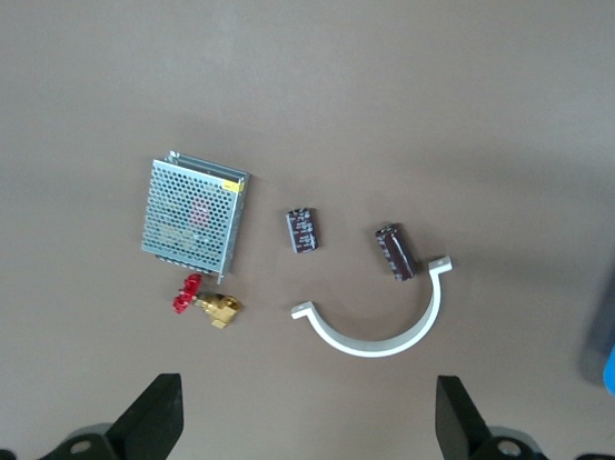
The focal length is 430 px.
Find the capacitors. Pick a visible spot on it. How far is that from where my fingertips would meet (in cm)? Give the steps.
Where the fingertips would meet: pixel (309, 398), depth: about 16.4 cm
Capacitors: pixel (394, 251), depth: about 48.5 cm
Forward = object depth - fingertip depth = 48.5 - 16.4 = 32.1 cm
Right of the fingertips: about 7.6 cm
Down from the fingertips: about -4.5 cm
Straight-line distance = sqrt(forward^2 + right^2 + down^2) = sqrt(32.1^2 + 7.6^2 + (-4.5)^2) = 33.3 cm
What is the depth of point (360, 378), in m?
0.566
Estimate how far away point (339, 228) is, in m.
0.511
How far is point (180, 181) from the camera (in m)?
0.477
